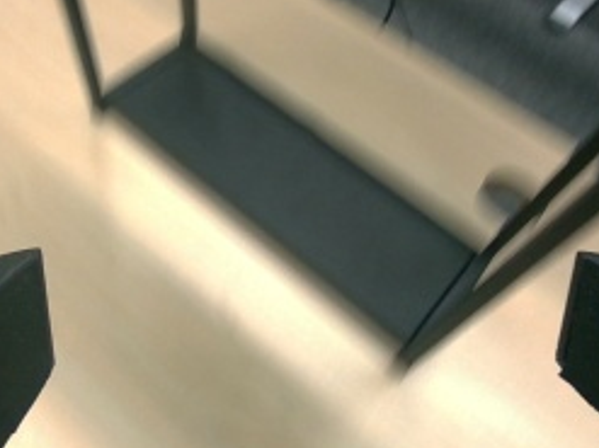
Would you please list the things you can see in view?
I can see a dark shelf with dark posts, a pale surface, a dark grey area at the top right, a small blurry round grey object, a thin dark cable, a small pale object and two gripper fingers.
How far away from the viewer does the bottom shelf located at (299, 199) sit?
413 mm
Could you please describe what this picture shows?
The picture is a blurry, tilted view of a dark, flat shelf with dark posts at its corners, above a pale, shiny surface, with dark gripper fingers at the left and right edges.
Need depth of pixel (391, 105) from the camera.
485 mm
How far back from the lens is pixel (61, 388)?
316 mm
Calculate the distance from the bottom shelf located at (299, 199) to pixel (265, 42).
184 mm
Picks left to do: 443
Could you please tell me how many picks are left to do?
There are 443 picks left to do.
